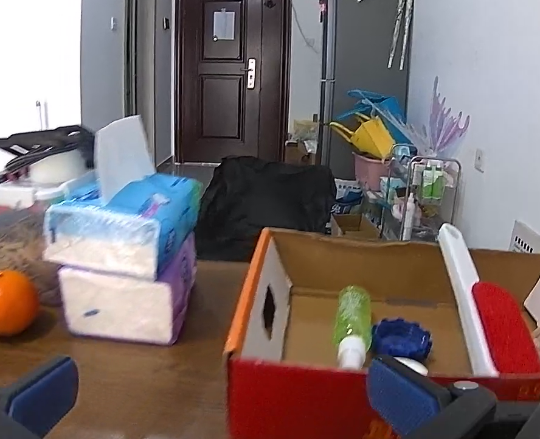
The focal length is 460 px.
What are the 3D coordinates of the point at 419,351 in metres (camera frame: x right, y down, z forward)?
(0.125, 0.106, 0.350)

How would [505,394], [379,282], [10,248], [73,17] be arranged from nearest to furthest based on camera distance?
[505,394] < [10,248] < [379,282] < [73,17]

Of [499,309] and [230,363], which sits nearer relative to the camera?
[230,363]

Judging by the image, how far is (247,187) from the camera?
1.712 metres

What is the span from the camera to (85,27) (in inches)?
92.45

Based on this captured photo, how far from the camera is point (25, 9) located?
2.217 metres

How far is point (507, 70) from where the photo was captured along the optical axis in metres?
1.467

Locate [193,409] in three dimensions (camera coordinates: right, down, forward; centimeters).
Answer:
(-5.2, 13.2, 29.5)

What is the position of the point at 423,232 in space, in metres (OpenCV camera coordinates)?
(0.704, 0.051, 2.001)

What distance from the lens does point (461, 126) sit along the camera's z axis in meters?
1.943

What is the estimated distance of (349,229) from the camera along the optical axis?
2.314 meters

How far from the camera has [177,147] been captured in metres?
4.693

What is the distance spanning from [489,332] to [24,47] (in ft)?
9.150

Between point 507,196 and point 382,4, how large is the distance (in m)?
1.745

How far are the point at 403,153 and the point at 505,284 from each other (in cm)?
185.4

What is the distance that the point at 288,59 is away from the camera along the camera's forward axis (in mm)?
4407

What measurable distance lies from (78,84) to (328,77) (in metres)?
1.546

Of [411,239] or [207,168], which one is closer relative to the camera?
[411,239]

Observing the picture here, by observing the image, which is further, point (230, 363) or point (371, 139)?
point (371, 139)

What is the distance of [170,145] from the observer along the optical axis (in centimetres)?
459.1

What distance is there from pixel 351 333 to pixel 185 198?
18.5cm

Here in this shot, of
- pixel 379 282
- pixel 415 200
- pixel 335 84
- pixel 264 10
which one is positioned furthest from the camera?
pixel 264 10

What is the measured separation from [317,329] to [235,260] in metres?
1.085
